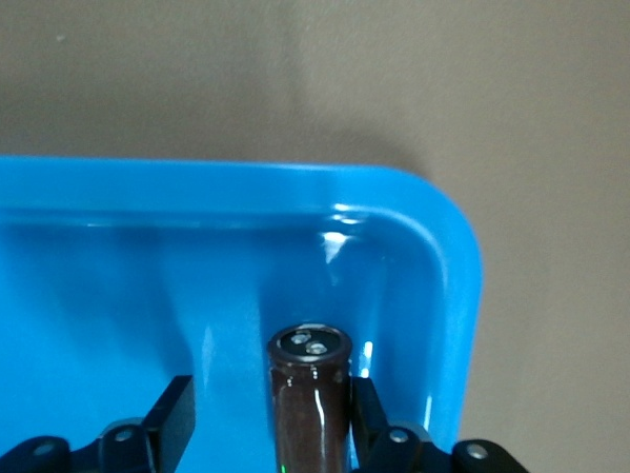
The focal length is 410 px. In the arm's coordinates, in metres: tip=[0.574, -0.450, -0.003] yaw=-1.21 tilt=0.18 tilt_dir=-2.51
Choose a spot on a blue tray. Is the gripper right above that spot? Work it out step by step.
Blue tray: at (116, 263)
Going straight down, the gripper lands at: (271, 411)
Error right in the picture: about -0.053 m
Error up in the picture: about 0.064 m
Picture right, in the arm's axes = (cos(yaw), sin(yaw)) = (cos(-1.21), sin(-1.21)) = (0.353, -0.936)
Picture up, in the arm's axes = (-sin(yaw), cos(yaw)) = (0.936, 0.353)
Move = error right * picture right + error up * picture up = -0.053 * (0.353, -0.936) + 0.064 * (0.936, 0.353) = (0.041, 0.072) m
New position = tip + move = (0.574, -0.450) + (0.041, 0.072) = (0.615, -0.378) m
Length of the move = sqrt(0.041^2 + 0.072^2) = 0.083 m
Lined up (within 0.02 m)? 0.083 >= 0.02, so no
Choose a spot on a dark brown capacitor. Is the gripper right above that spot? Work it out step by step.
Dark brown capacitor: at (308, 417)
Going straight down, the gripper lands at: (271, 411)
Error right in the picture: about 0.013 m
Error up in the picture: about 0.015 m
Picture right, in the arm's axes = (cos(yaw), sin(yaw)) = (cos(-1.21), sin(-1.21)) = (0.353, -0.936)
Picture up, in the arm's axes = (-sin(yaw), cos(yaw)) = (0.936, 0.353)
Move = error right * picture right + error up * picture up = 0.013 * (0.353, -0.936) + 0.015 * (0.936, 0.353) = (0.019, -0.007) m
New position = tip + move = (0.574, -0.450) + (0.019, -0.007) = (0.593, -0.457) m
Length of the move = sqrt(0.019^2 + (-0.007)^2) = 0.02025 m
Lined up (within 0.02 m)? 0.02025 >= 0.02, so no
